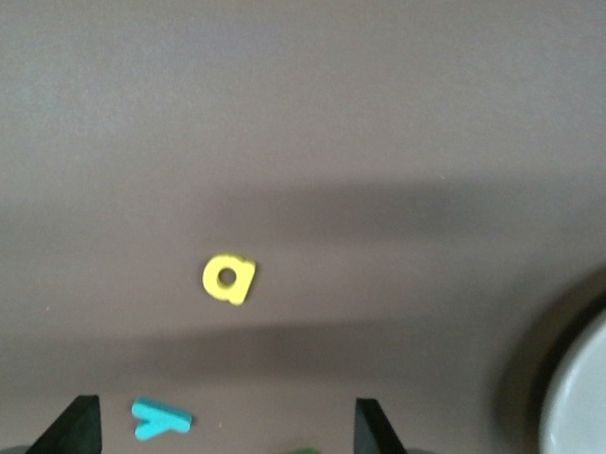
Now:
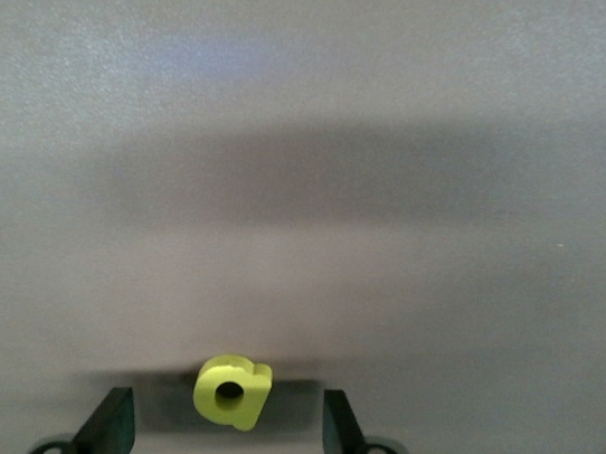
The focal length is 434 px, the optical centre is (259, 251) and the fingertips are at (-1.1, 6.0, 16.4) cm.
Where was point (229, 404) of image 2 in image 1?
[226, 285]
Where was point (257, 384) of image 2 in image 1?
[246, 268]
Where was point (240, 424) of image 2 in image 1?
[235, 298]
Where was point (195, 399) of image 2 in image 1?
[201, 279]
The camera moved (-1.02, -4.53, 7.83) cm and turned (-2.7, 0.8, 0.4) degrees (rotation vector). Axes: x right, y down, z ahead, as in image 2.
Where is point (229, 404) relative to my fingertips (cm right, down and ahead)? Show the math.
Same point in image 1: (226, 285)
Lens distortion: small
With the camera's turn undone = (226, 285) rotated by (2.7, -0.8, -0.4) degrees = (220, 265)
Shift in y = 265 − 404 = -139 px
Pixels from centre = 265 − 251 = 14 px
Depth = (focal length × move down − pixels from centre × move ahead) ÷ shift = (434 × (-4.53) − 14 × 7.83) ÷ (-139) = (-1966.02 − 109.62) ÷ (-139) = -2075.64 ÷ (-139) = 14.9 cm
Right of the camera = (x − centre x) × depth ÷ focal length = (229 − 259) × 14.9 ÷ 434 = -1.0 cm
Down from the camera = (y − centre y) × depth ÷ focal length = (404 − 251) × 14.9 ÷ 434 = 5.3 cm
From the fingertips = (right, down, depth) − fingertips = (-1.0, 5.3, 14.9) − (-1.1, 6.0, 16.4) = (0.1, -0.7, -1.5) cm
Between the fingers? yes
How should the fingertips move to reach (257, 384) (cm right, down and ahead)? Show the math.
Same point in image 1: (246, 268)
Lens distortion: small
With the camera's turn undone = (246, 268) rotated by (2.7, -0.8, -0.4) degrees = (240, 248)
Shift in y = 248 − 384 = -136 px
Pixels from centre = 248 − 251 = -3 px
Depth = (focal length × move down − pixels from centre × move ahead) ÷ shift = (434 × (-4.53) − (-3) × 7.83) ÷ (-136) = (-1966.02 − (-23.49)) ÷ (-136) = -1942.53 ÷ (-136) = 14.3 cm
Right of the camera = (x − centre x) × depth ÷ focal length = (257 − 259) × 14.3 ÷ 434 = -0.1 cm
Down from the camera = (y − centre y) × depth ÷ focal length = (384 − 251) × 14.3 ÷ 434 = 4.4 cm
From the fingertips = (right, down, depth) − fingertips = (-0.1, 4.4, 14.3) − (-1.1, 6.0, 16.4) = (1.0, -1.6, -2.1) cm
Between the fingers? maybe
